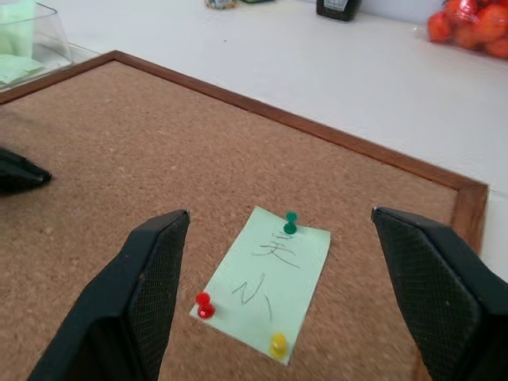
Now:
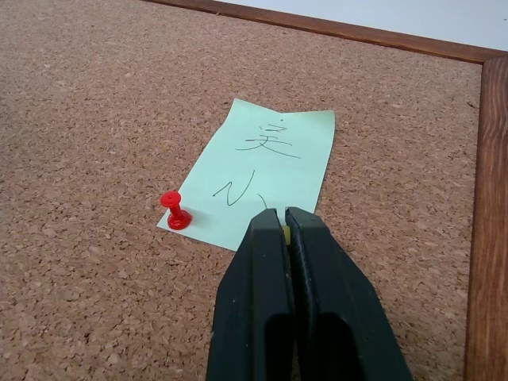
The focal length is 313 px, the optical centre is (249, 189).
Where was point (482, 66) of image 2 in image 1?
[457, 192]
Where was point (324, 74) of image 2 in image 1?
[328, 186]
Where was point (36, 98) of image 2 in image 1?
[102, 182]
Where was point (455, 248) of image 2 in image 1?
[404, 363]
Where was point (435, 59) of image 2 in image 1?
[420, 180]
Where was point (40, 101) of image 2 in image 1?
[105, 185]
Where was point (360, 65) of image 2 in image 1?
[359, 180]
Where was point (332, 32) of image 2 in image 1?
[341, 143]
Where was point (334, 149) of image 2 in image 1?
[327, 261]
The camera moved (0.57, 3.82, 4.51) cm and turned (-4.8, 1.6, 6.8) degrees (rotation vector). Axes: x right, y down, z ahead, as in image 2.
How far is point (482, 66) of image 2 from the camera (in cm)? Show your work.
Match in image 1: (457, 192)
Lens distortion: small
Without the rotation = (457, 192) rotated by (4.8, -1.6, -6.8) degrees = (443, 142)
Shift in y = 142 - 66 = 76 px
Pixels from centre = 142 - 189 = -47 px
Depth = (focal length × move down - pixels from centre × move ahead) / shift = (313 × 3.82 - (-47) × 4.51) / 76 = (1195.66 - (-211.97)) / 76 = 1407.63 / 76 = 18.5 cm
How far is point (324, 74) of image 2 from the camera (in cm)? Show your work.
Match in image 1: (328, 186)
Lens distortion: small
Without the rotation = (328, 186) rotated by (4.8, -1.6, -6.8) degrees = (317, 151)
Shift in y = 151 - 74 = 77 px
Pixels from centre = 151 - 189 = -38 px
Depth = (focal length × move down - pixels from centre × move ahead) / shift = (313 × 3.82 - (-38) × 4.51) / 77 = (1195.66 - (-171.38)) / 77 = 1367.04 / 77 = 17.8 cm
